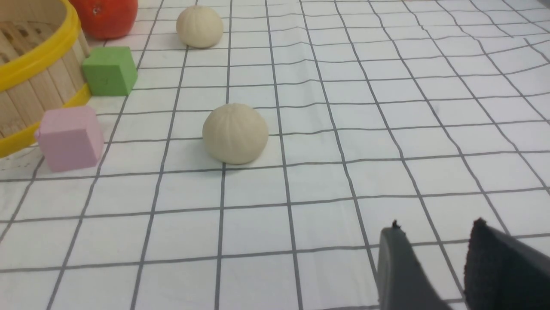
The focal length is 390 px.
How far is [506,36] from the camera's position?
1.530 feet

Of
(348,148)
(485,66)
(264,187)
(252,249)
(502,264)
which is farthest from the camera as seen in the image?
(485,66)

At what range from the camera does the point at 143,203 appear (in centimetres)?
28.0

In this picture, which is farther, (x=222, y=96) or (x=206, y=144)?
(x=222, y=96)

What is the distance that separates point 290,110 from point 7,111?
8.97 inches

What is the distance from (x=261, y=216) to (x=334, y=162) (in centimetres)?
7.8

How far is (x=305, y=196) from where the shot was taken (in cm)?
28.2

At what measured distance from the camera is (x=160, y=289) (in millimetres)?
231

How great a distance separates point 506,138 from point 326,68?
0.603 feet

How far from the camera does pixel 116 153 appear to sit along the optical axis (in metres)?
0.318

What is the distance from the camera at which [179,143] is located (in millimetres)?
327

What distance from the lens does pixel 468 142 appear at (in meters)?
0.325

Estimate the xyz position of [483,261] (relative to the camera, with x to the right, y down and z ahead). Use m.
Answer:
(0.054, 0.027, 0.105)

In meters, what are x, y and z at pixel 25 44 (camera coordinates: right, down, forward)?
(-0.266, -0.121, 0.404)

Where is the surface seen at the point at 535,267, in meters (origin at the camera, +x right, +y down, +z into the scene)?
(0.057, 0.024, 0.088)

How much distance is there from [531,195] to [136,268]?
27.5 cm

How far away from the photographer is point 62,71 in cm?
33.3

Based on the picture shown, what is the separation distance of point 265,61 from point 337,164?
0.176 metres

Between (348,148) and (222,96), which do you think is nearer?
(348,148)

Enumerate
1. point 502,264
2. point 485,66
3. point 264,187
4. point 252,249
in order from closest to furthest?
point 502,264, point 252,249, point 264,187, point 485,66

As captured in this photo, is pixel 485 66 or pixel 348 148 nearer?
pixel 348 148

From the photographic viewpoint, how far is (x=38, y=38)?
413 mm

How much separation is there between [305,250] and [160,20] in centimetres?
38.8
